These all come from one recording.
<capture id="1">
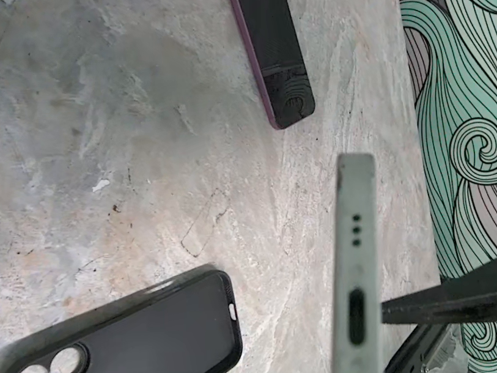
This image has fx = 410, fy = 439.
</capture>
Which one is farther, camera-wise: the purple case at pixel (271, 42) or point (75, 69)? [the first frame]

Comparing the purple case at pixel (271, 42) with point (75, 69), the object at greater depth is the purple case at pixel (271, 42).

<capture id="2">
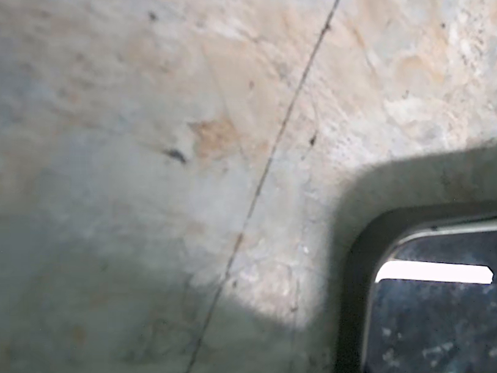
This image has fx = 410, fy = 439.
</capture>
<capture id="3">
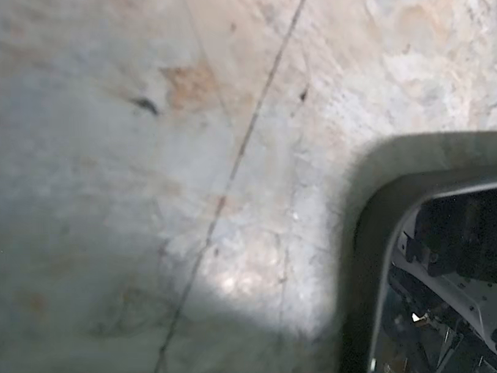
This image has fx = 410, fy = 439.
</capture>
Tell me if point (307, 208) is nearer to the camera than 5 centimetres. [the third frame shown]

no

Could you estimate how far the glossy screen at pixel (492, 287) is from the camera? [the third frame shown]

The distance from the camera to the glossy screen at pixel (492, 287) is 10.4 centimetres.

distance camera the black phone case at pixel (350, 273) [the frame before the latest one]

The image puts the black phone case at pixel (350, 273) at a depth of 8.8 centimetres.

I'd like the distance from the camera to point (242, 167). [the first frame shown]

Seen from the camera, point (242, 167) lies at a depth of 37.4 centimetres.

